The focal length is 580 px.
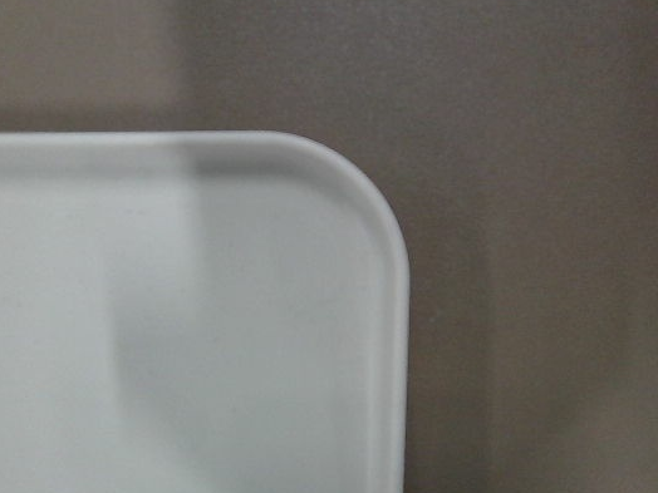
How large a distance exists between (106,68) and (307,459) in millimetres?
116

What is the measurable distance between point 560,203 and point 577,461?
6.7 cm

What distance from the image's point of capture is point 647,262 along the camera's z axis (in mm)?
143

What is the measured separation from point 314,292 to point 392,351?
0.083ft

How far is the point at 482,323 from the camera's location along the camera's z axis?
14.9 cm

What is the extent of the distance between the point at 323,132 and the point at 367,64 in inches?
0.79

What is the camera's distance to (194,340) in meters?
0.155

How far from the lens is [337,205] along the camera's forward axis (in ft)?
0.489

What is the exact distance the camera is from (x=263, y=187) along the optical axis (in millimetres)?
150

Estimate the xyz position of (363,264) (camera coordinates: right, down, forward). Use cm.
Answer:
(0.9, 0.5, 15.0)

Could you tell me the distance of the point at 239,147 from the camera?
0.486ft

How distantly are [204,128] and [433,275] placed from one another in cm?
7.1

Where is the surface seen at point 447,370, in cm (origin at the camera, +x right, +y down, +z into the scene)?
(3.1, 3.2, 15.1)

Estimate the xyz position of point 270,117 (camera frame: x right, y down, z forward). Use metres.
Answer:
(-0.015, -0.033, 0.150)

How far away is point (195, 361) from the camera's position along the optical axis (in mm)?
155

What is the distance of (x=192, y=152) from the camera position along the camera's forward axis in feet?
0.489

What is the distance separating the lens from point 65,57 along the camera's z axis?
15.4cm
